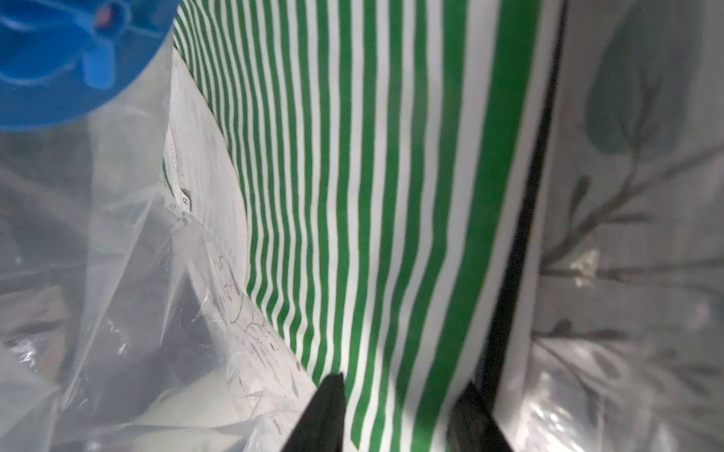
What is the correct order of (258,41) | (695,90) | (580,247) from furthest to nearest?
(258,41) > (580,247) > (695,90)

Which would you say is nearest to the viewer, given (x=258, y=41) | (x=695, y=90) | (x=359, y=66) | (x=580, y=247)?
(x=695, y=90)

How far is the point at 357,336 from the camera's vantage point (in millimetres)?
129

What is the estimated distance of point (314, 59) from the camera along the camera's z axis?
101 millimetres

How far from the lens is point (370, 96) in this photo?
8.9 centimetres

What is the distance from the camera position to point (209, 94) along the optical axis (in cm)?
17.3

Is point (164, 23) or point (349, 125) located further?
point (349, 125)

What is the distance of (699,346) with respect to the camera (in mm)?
57

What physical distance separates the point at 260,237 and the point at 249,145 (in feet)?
0.139

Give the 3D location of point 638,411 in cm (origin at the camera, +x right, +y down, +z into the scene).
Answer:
(5.6, 3.5, 7.0)

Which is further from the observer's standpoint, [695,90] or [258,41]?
[258,41]

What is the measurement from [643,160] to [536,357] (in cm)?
5.2

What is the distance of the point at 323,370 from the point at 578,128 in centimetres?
12.7

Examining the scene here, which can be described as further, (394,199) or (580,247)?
(394,199)

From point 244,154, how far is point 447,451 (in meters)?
0.126

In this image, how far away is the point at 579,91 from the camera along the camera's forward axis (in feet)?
0.188

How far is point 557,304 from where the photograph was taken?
7.7cm

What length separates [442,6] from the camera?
0.210ft

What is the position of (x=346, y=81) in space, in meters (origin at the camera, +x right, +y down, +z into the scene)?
(-0.004, -0.037, 0.094)

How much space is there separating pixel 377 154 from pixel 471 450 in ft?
0.213

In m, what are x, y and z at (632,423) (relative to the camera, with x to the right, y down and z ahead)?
(0.056, 0.038, 0.072)

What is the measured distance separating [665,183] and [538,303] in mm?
37

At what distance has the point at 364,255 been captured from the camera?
0.370 ft
